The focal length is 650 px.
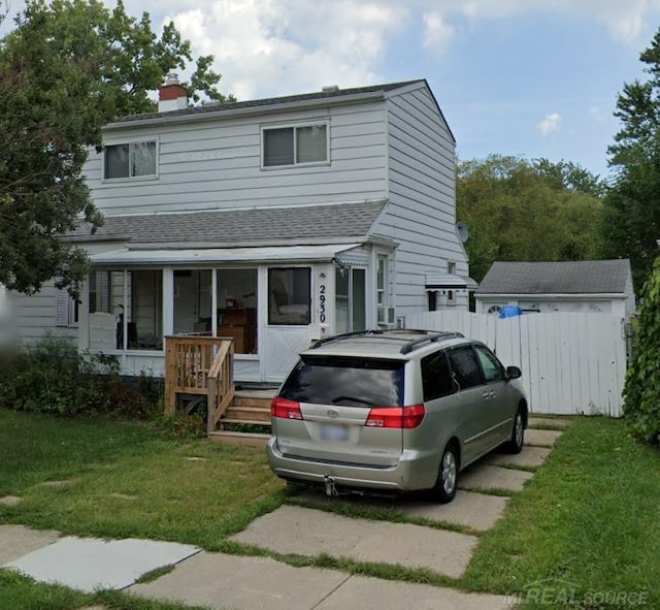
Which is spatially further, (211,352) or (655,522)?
(211,352)

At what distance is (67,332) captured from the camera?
14477 mm

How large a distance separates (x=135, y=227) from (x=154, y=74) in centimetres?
2040

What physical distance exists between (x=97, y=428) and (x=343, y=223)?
567 centimetres

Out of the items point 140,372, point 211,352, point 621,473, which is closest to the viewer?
point 621,473

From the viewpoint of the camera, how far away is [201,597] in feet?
14.5

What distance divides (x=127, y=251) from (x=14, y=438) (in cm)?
474

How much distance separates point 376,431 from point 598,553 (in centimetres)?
209

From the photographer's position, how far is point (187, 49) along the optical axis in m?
34.0

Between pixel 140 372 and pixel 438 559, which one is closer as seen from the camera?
pixel 438 559

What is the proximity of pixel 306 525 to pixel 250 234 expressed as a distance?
25.2ft

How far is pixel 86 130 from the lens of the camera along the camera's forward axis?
10.4 meters

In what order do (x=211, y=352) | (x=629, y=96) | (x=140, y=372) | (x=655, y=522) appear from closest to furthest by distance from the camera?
(x=655, y=522)
(x=211, y=352)
(x=140, y=372)
(x=629, y=96)

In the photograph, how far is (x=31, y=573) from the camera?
4.85 metres

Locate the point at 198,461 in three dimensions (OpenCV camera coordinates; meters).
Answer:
(-1.67, 1.99, 8.30)

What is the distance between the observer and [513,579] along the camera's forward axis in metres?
4.54

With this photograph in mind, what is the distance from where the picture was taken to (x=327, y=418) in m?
6.25

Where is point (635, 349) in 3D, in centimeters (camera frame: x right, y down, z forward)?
(421, 61, 897)

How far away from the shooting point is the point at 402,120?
14070 mm

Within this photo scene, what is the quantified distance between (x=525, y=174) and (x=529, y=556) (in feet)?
139

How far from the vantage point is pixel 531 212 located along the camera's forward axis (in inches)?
1688

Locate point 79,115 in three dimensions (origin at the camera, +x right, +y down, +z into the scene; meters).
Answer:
(-3.92, -2.98, 10.23)

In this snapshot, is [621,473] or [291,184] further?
[291,184]
